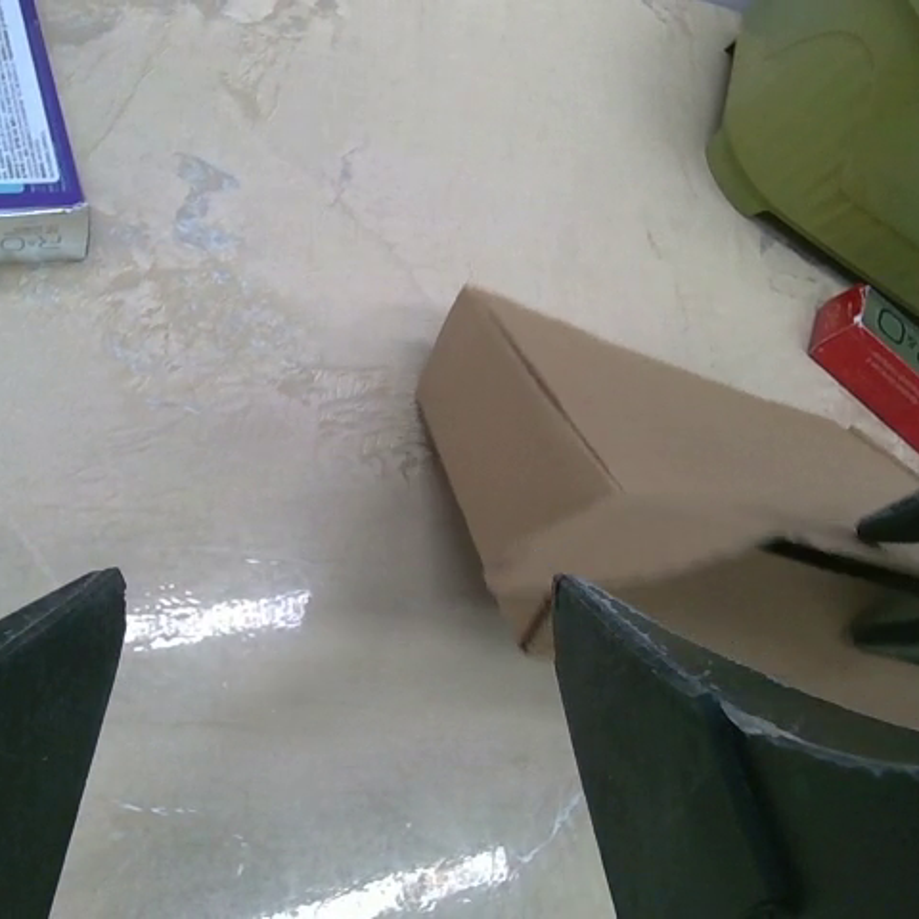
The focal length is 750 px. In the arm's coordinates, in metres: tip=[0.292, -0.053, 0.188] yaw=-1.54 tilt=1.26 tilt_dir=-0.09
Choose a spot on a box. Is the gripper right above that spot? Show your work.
Box: at (22, 209)
Where the gripper would land: (195, 684)
Gap right in the image ≈ -0.093 m
Gap up in the image ≈ 0.176 m
Image right, in the arm's axes = (cos(yaw), sin(yaw)) = (cos(-1.54), sin(-1.54)) = (0.031, -1.000)
Image up, in the arm's axes = (-sin(yaw), cos(yaw)) = (1.000, 0.031)
Move = gap right * image right + gap up * image up = -0.093 * (0.031, -1.000) + 0.176 * (1.000, 0.031) = (0.173, 0.098) m
Goal = tip + move = (0.292, -0.053) + (0.173, 0.098) = (0.465, 0.045) m
Distance to move = sqrt(0.173^2 + 0.098^2) = 0.199 m
Lined up (within 0.02 m)? 0.199 >= 0.02, so no
